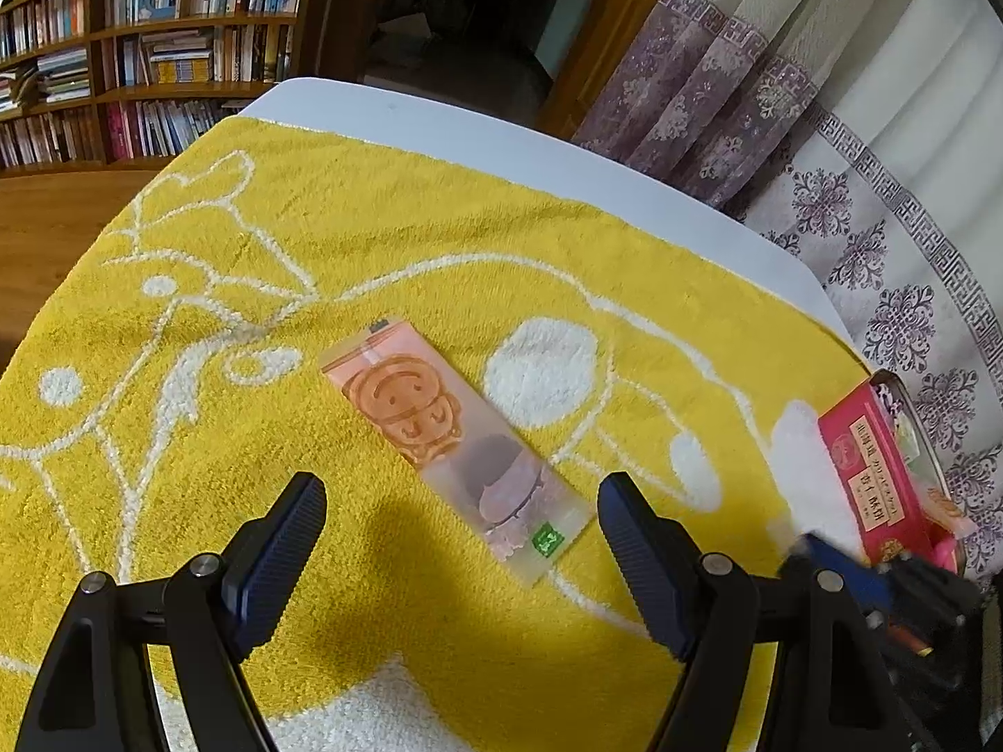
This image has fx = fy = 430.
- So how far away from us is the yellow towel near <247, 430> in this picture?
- 14.1 cm
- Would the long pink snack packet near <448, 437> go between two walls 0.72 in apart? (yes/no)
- no
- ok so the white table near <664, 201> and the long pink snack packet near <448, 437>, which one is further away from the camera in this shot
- the white table
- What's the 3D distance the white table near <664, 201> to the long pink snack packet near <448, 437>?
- 39.7 cm
